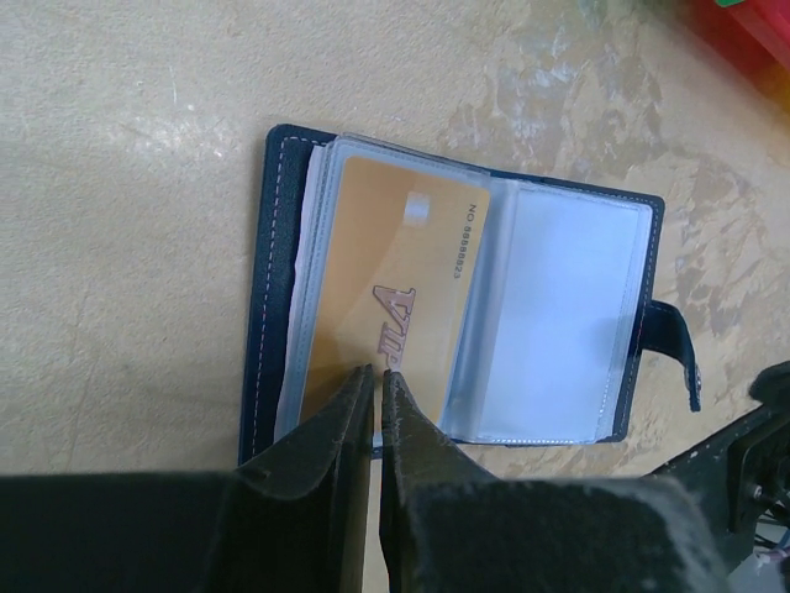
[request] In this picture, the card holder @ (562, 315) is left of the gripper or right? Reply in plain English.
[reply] To line up with the card holder @ (562, 315), the gripper must shift right.
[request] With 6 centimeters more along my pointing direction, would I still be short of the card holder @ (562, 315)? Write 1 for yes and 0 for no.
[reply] 0
